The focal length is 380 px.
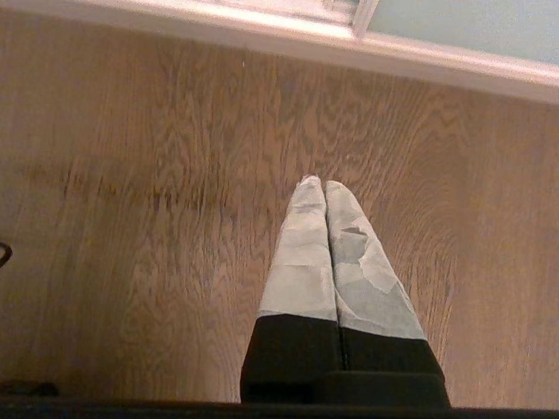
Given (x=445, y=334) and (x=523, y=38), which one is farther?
(x=445, y=334)

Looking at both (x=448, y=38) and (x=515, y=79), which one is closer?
(x=448, y=38)

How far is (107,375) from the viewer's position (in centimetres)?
57.7

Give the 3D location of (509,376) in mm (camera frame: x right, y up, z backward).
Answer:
(378, -275, -603)

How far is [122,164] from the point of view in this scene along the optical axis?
603mm

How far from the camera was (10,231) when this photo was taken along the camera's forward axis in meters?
0.588

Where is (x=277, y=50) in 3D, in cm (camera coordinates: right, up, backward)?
(-0.3, 25.9, -61.3)

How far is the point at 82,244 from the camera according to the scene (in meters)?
0.591

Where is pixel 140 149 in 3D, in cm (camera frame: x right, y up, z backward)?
(-22.3, 9.6, -60.6)

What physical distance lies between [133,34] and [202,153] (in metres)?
0.228

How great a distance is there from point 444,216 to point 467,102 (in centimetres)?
20.1

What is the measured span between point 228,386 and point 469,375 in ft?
1.272

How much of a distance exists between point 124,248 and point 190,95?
26.7 centimetres

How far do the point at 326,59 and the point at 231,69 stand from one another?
15.7 cm

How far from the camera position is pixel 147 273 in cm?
59.1

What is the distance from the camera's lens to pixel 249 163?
2.004 ft

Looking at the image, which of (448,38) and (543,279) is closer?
(448,38)

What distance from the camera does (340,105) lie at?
24.52 inches

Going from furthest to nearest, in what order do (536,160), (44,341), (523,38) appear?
(536,160) > (44,341) > (523,38)

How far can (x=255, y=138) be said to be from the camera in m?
0.614

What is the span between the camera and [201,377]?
0.581 meters

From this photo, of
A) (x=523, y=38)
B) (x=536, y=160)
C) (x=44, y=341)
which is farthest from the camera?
(x=536, y=160)

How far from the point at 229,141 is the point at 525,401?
25.04 inches
